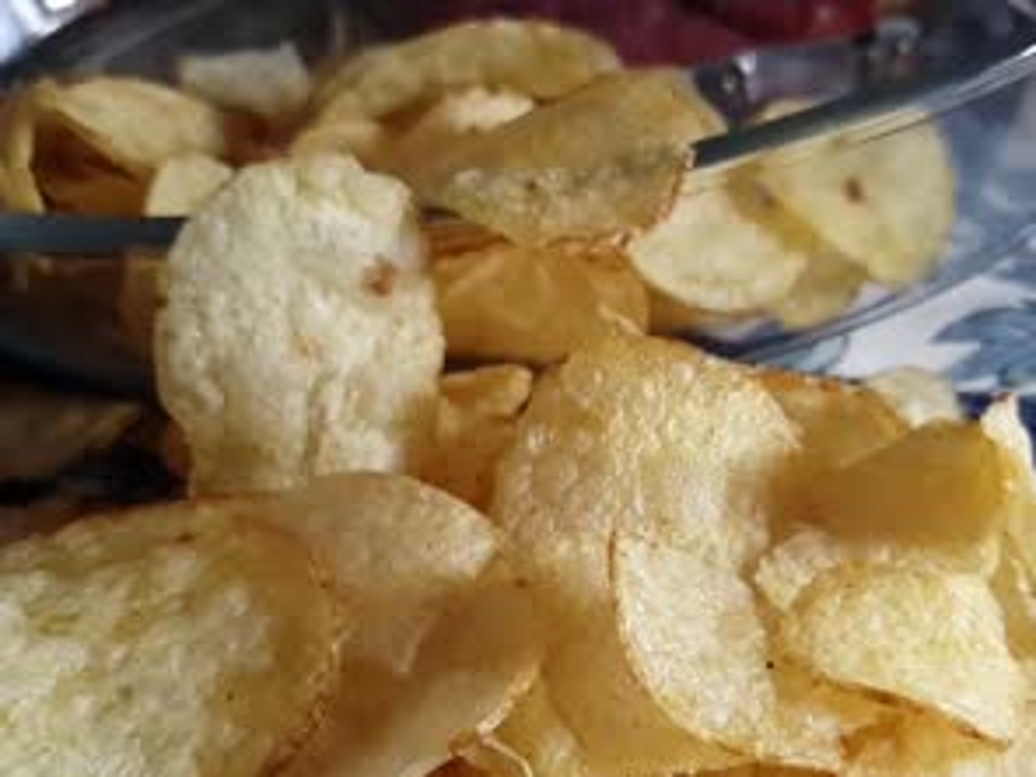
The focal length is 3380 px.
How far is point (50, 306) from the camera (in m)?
0.520
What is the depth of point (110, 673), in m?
0.415
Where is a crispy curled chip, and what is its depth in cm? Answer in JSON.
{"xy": [110, 670], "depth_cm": 41.5}
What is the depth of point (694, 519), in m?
0.433
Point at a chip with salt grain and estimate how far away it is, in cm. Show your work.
Position in the image: (323, 316)
Edge pixels: (274, 488), (327, 155)
Apparent size = √((327 − 274)² + (488 − 155)²) = 337 px
Physical size ≈ 4.6 cm
Depth = focal length × physical size ÷ apparent size = 3380 × 4.6 ÷ 337 = 46.1 cm
